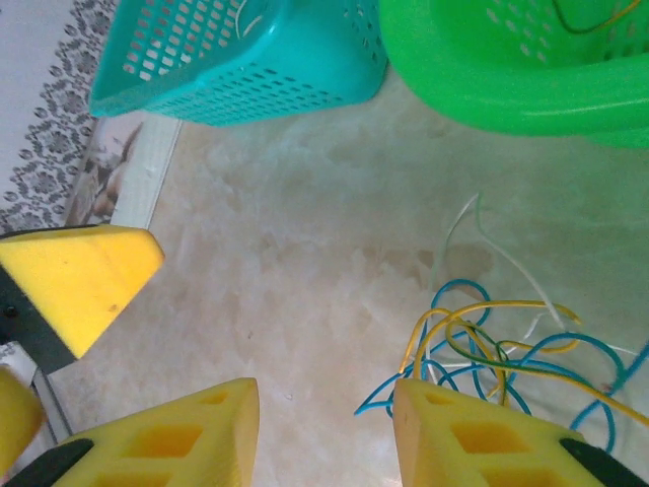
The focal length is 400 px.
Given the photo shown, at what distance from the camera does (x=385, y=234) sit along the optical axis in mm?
227

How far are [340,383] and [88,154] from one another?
494 millimetres

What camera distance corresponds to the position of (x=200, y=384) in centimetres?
30.9

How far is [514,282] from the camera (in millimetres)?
175

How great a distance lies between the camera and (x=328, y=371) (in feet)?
0.757

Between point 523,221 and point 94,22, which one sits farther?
point 94,22

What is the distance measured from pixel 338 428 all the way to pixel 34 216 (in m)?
0.547

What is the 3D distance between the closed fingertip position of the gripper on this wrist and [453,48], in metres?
0.100

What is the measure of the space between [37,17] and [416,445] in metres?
0.671

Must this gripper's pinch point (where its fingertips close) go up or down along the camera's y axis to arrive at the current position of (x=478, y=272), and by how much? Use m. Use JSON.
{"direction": "up", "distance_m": 0.024}

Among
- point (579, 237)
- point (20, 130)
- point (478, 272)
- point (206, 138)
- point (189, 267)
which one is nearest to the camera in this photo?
point (579, 237)

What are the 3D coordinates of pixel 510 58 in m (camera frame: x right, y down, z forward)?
(0.072, -0.073, 0.153)

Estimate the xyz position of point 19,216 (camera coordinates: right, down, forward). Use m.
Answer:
(-0.416, -0.042, 0.538)

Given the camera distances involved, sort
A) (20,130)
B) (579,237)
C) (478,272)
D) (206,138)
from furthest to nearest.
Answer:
1. (20,130)
2. (206,138)
3. (478,272)
4. (579,237)

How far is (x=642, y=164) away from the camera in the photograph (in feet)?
0.503

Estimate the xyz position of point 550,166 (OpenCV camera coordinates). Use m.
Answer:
(0.100, -0.036, 0.176)

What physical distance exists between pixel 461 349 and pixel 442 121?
12.2cm

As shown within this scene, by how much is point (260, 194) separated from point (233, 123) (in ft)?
0.263

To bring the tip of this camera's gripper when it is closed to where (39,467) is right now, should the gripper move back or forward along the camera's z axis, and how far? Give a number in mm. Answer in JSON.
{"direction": "back", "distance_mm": 36}

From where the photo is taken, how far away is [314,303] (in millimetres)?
250

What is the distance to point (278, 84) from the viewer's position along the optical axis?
0.230 m

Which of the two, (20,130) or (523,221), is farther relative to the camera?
(20,130)

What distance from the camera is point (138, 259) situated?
0.161 metres

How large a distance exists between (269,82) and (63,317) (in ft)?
0.517

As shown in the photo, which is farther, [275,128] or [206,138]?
[206,138]

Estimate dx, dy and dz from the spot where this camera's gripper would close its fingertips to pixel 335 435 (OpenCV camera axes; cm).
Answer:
(0.5, 6.7, 12.4)

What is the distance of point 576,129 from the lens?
8.6 centimetres
